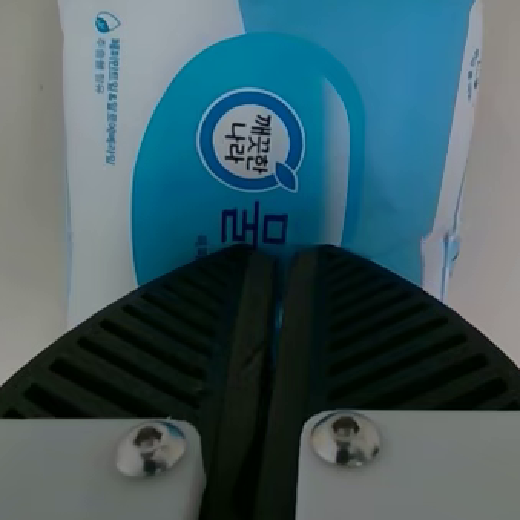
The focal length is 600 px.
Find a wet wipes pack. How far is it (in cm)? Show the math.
Location: (272, 49)
Endpoints: (65, 96), (477, 83)
Size in the image = √((477 - 65)² + (96 - 83)²) = 412 px
Physical size ≈ 7.9 cm
Depth = focal length × physical size / size in the image = 600 × 7.9 / 412 = 11.5 cm
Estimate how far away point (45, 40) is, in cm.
15.5
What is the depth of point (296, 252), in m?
0.114
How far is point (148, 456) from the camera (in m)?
0.064
